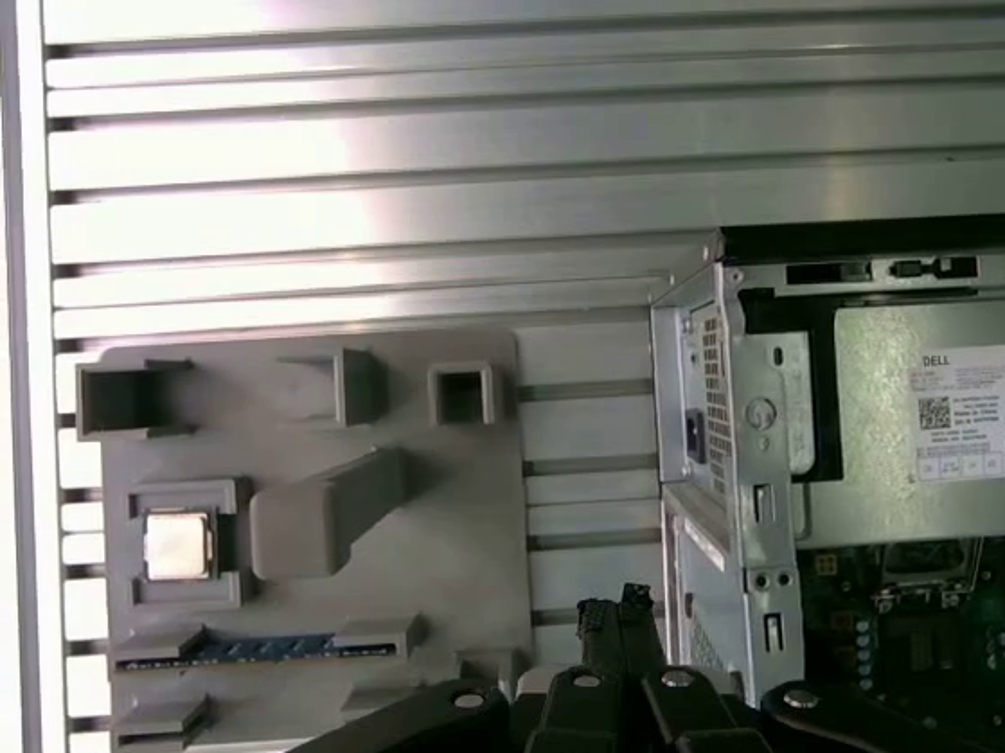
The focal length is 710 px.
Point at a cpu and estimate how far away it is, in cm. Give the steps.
Position in the image: (178, 545)
Edge pixels: (144, 547), (213, 547)
Size in the image = 213 − 144 = 69 px
Real size ≈ 3.4 cm
Distance = focal length × real size / size in the image = 710 × 3.4 / 69 = 35.0 cm
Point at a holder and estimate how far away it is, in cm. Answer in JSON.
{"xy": [470, 522], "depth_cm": 37.3}
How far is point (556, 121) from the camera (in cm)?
38.8
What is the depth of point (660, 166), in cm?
38.9
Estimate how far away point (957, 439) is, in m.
0.23
